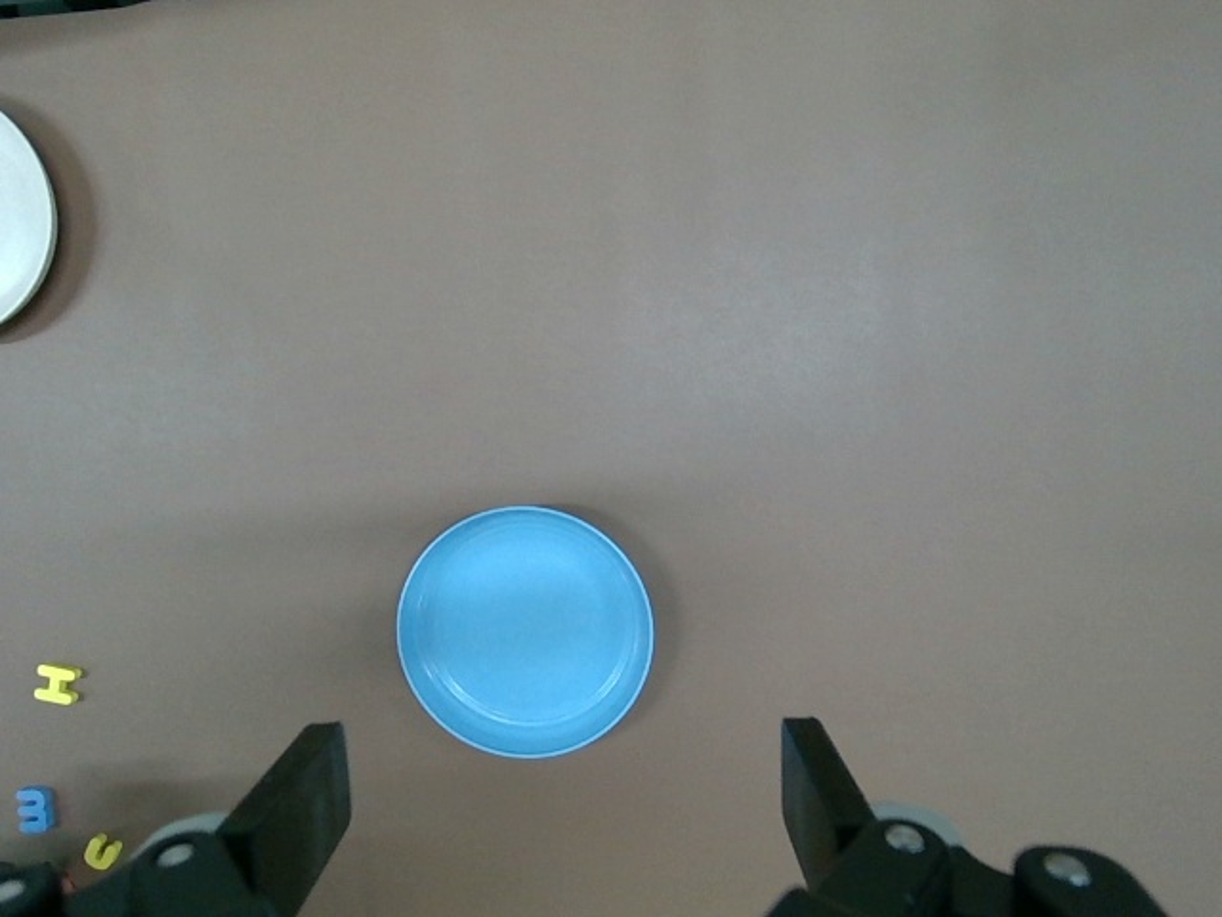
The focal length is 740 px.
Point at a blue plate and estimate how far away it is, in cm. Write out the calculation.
Position in the image: (524, 606)
Opposite edges: (398, 632), (652, 632)
Size in the image = 652 - 398 = 254 px
Physical size ≈ 19.7 cm
Depth = focal length × physical size / size in the image = 740 × 19.7 / 254 = 57.4 cm
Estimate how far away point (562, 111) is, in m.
0.561
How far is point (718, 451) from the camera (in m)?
0.572
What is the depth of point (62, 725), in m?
0.616
